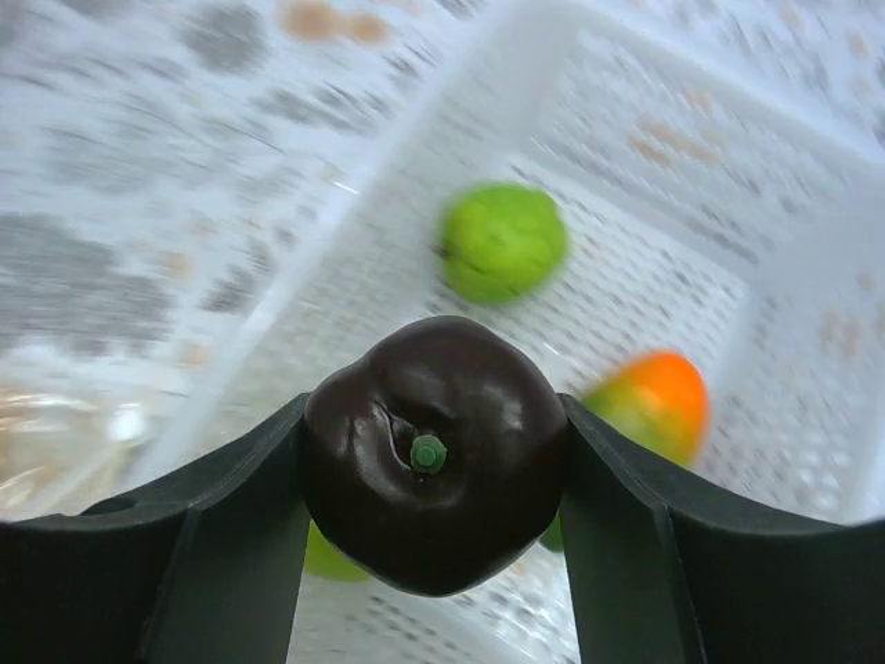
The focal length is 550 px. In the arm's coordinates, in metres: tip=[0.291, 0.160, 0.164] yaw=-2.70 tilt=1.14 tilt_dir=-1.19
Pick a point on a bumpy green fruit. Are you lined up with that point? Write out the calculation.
Bumpy green fruit: at (505, 241)
Spot straight below the gripper: (437, 407)
Offset right in the picture ≈ 0.046 m
Offset up in the picture ≈ 0.099 m
Picture right, in the arm's axes = (cos(yaw), sin(yaw)) = (cos(-2.70), sin(-2.70)) = (-0.904, -0.427)
Picture up, in the arm's axes = (-sin(yaw), cos(yaw)) = (0.427, -0.904)
Move = offset right × picture right + offset up × picture up = 0.046 × (-0.904, -0.427) + 0.099 × (0.427, -0.904) = (0.001, -0.109) m
New position = tip + move = (0.291, 0.160) + (0.001, -0.109) = (0.292, 0.051) m
Distance to move = √(0.001² + (-0.109)²) = 0.109 m
Lined up (within 0.02 m)? 0.109 ≥ 0.02, so no
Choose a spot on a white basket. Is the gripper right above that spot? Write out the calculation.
White basket: at (721, 208)
Spot straight below the gripper: (437, 407)
Offset right in the picture ≈ 0.192 m
Offset up in the picture ≈ 0.146 m
Picture right, in the arm's axes = (cos(yaw), sin(yaw)) = (cos(-2.70), sin(-2.70)) = (-0.904, -0.427)
Picture up, in the arm's axes = (-sin(yaw), cos(yaw)) = (0.427, -0.904)
Move = offset right × picture right + offset up × picture up = 0.192 × (-0.904, -0.427) + 0.146 × (0.427, -0.904) = (-0.111, -0.214) m
New position = tip + move = (0.291, 0.160) + (-0.111, -0.214) = (0.180, -0.054) m
Distance to move = √((-0.111)² + (-0.214)²) = 0.241 m
Lined up (within 0.02 m)? 0.241 ≥ 0.02, so no
